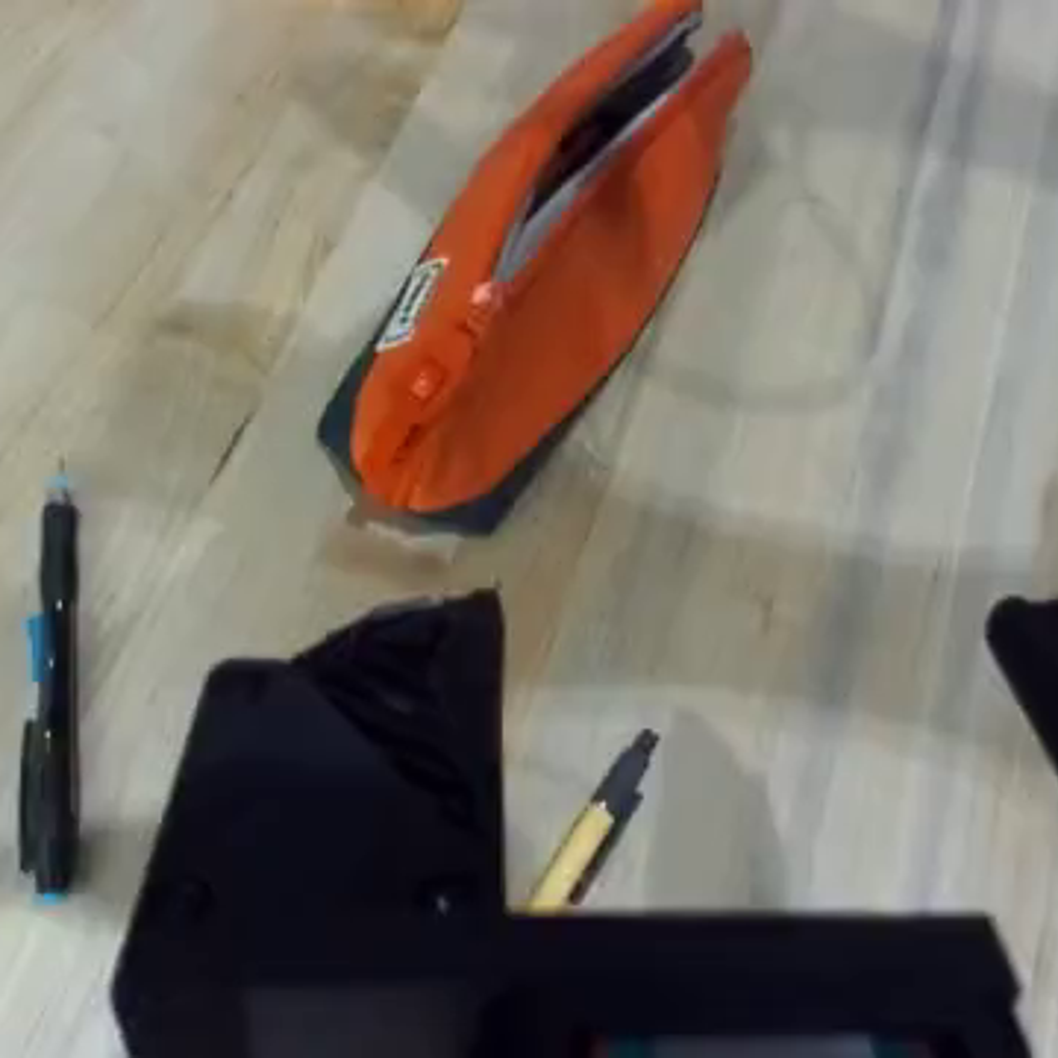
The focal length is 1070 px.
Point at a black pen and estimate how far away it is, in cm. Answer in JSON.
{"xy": [54, 692], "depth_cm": 34.5}
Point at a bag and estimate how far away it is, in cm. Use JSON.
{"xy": [545, 265], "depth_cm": 34.0}
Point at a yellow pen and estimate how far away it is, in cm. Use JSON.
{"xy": [586, 824], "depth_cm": 36.2}
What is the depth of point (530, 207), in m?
0.35
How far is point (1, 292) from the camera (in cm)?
39.8
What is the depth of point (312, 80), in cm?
45.9
